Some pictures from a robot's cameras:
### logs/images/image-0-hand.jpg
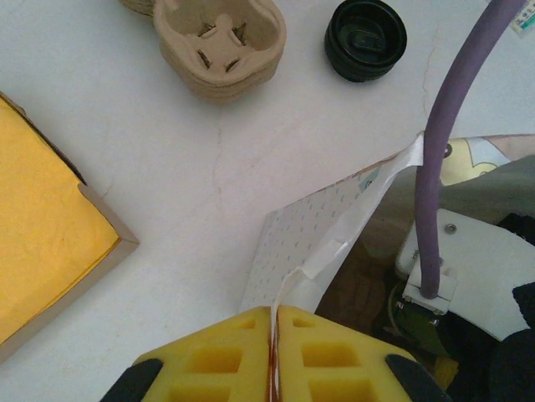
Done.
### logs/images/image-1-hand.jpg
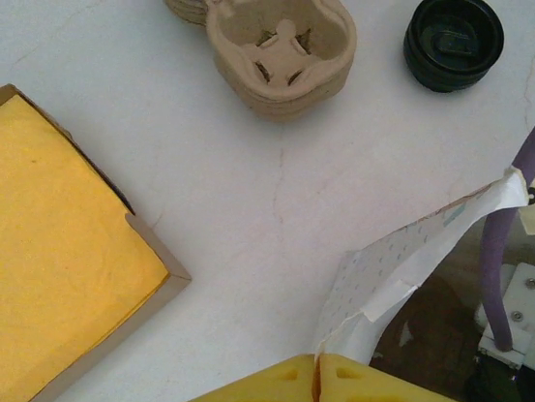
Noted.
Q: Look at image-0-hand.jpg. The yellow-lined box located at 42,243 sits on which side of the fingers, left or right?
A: left
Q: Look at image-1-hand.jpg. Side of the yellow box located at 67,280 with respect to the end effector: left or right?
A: left
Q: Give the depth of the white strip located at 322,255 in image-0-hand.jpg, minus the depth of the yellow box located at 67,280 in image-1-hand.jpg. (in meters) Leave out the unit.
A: -0.202
